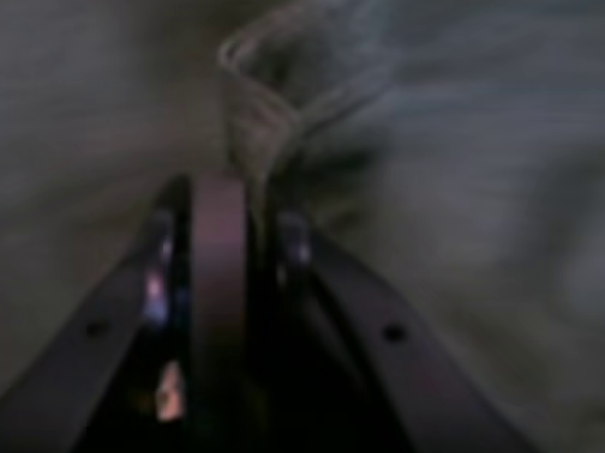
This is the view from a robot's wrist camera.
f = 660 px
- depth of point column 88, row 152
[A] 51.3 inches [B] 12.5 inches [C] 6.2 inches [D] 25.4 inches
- [C] 6.2 inches
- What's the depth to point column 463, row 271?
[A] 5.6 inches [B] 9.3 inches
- [A] 5.6 inches
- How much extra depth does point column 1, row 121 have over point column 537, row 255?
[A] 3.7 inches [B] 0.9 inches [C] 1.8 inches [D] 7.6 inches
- [B] 0.9 inches
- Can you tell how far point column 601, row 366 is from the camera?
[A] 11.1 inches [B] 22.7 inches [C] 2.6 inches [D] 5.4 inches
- [D] 5.4 inches
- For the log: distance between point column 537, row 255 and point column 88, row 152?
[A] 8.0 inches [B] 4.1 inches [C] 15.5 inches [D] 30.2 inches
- [B] 4.1 inches
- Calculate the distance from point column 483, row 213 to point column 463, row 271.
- 0.5 inches
